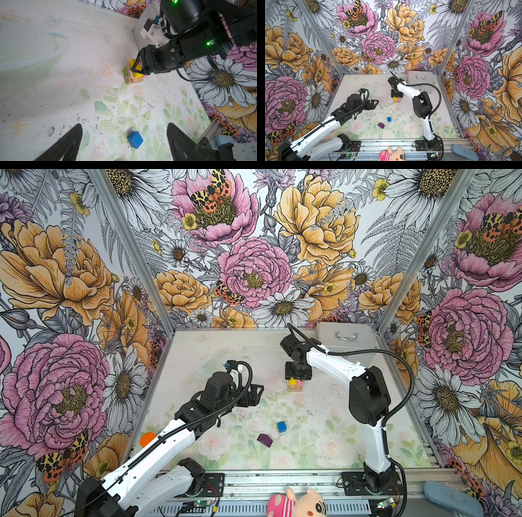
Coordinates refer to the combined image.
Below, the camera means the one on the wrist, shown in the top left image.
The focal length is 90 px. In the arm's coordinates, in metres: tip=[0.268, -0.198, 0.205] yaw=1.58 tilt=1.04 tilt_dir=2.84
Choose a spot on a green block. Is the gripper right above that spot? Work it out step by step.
Green block: at (124, 71)
Going straight down, the gripper lands at: (92, 130)
Error right in the picture ≈ 0.091 m
Error up in the picture ≈ 0.188 m
Picture right, in the arm's axes = (cos(yaw), sin(yaw)) = (cos(1.58), sin(1.58)) = (-0.009, 1.000)
Picture up, in the arm's axes = (-sin(yaw), cos(yaw)) = (-1.000, -0.009)
Move = error right × picture right + error up × picture up = 0.091 × (-0.009, 1.000) + 0.188 × (-1.000, -0.009) = (-0.189, 0.089) m
New position = tip + move = (0.268, -0.198) + (-0.189, 0.089) = (0.079, -0.109) m
Length of the move = √((-0.189)² + 0.089²) = 0.209 m
Lined up (within 0.02 m)? 0.209 ≥ 0.02, so no
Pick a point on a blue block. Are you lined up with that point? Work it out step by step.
Blue block: at (134, 139)
Going straight down, the gripper lands at: (92, 130)
Error right in the picture ≈ 0.118 m
Error up in the picture ≈ -0.023 m
Picture right, in the arm's axes = (cos(yaw), sin(yaw)) = (cos(1.58), sin(1.58)) = (-0.009, 1.000)
Picture up, in the arm's axes = (-sin(yaw), cos(yaw)) = (-1.000, -0.009)
Move = error right × picture right + error up × picture up = 0.118 × (-0.009, 1.000) + (-0.023) × (-1.000, -0.009) = (0.022, 0.118) m
New position = tip + move = (0.268, -0.198) + (0.022, 0.118) = (0.290, -0.080) m
Length of the move = √(0.022² + 0.118²) = 0.120 m
Lined up (within 0.02 m)? 0.120 ≥ 0.02, so no
